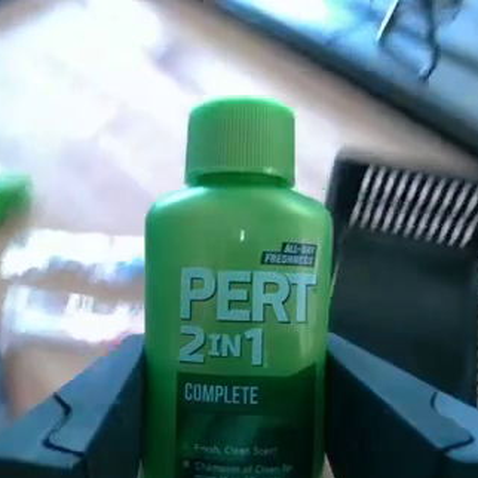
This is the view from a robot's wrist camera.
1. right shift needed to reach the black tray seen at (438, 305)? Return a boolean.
True
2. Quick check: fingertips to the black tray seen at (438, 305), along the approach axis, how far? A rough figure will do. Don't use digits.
Seventeen centimetres.
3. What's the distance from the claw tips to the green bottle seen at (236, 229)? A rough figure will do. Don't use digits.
Four centimetres.
